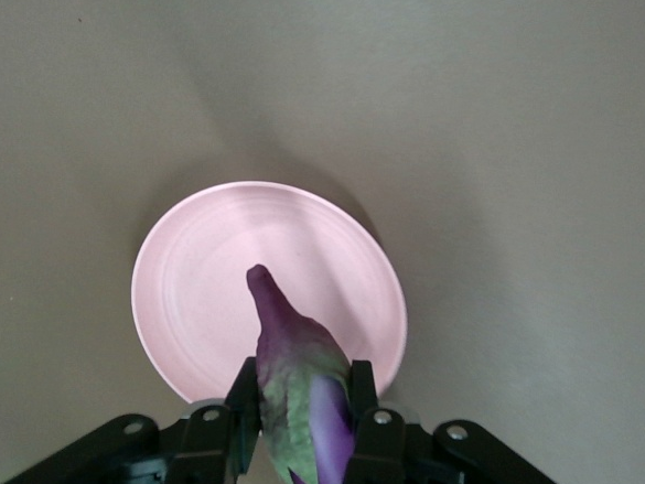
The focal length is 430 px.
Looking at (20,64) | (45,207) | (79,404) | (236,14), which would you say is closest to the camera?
(236,14)

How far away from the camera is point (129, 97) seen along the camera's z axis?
29.6cm

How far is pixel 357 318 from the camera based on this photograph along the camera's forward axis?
31.0 centimetres

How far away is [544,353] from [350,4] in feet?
0.899

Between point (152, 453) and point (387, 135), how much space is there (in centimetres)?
22.6

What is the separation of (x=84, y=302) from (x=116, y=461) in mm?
290

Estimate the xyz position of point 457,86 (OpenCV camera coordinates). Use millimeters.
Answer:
(84, -97, 264)

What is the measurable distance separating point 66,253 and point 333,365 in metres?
0.285

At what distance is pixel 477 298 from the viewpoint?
0.302 m

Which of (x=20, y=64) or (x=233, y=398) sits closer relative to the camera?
(x=233, y=398)

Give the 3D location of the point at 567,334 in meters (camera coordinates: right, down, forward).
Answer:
(0.176, 0.067, 0.301)

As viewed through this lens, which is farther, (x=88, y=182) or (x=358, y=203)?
(x=88, y=182)

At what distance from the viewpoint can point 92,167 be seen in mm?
315

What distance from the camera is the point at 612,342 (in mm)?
297

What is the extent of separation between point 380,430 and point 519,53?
240 mm

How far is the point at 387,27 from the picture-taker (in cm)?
26.0

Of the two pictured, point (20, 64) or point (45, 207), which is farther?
point (45, 207)

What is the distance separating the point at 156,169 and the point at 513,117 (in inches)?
9.63

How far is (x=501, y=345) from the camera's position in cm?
31.0

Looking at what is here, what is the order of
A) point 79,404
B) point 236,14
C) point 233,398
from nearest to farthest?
point 233,398, point 236,14, point 79,404

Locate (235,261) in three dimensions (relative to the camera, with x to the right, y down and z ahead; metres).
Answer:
(-0.063, 0.014, 0.313)

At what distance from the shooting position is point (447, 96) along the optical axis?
26.6 centimetres

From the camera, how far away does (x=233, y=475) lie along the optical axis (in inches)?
4.73
